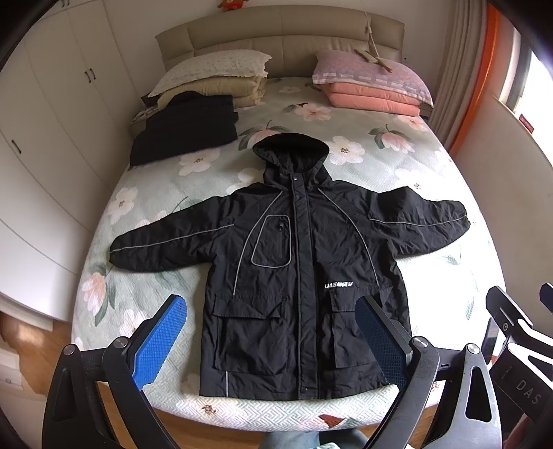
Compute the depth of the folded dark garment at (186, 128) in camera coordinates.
approximately 33.1 in
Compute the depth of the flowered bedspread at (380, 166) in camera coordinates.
approximately 29.8 in
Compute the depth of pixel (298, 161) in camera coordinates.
approximately 28.6 in
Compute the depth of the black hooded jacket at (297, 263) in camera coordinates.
approximately 21.6 in
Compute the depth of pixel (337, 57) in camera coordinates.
approximately 32.9 in
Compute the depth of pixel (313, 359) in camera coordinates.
approximately 16.5 in
